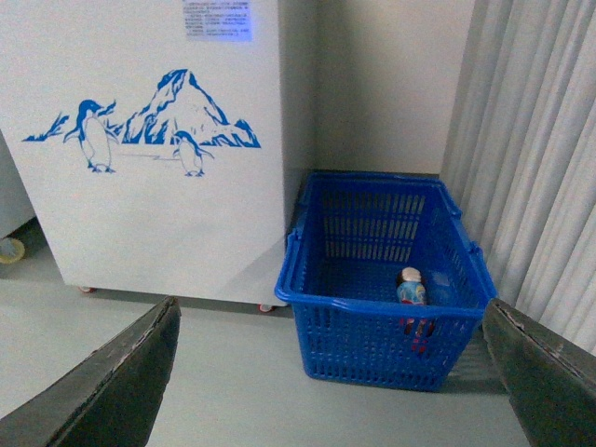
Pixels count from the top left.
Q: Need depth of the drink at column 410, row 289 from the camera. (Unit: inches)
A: Somewhere near 30.9 inches.
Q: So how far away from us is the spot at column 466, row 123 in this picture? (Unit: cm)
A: 90.0 centimeters or so.
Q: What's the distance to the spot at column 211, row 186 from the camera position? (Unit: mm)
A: Estimated at 665 millimeters.
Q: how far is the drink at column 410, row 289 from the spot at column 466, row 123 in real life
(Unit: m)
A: It's about 0.437 meters.
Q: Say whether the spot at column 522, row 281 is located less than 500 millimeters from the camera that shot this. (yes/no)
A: no
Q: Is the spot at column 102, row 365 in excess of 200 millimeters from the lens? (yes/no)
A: no
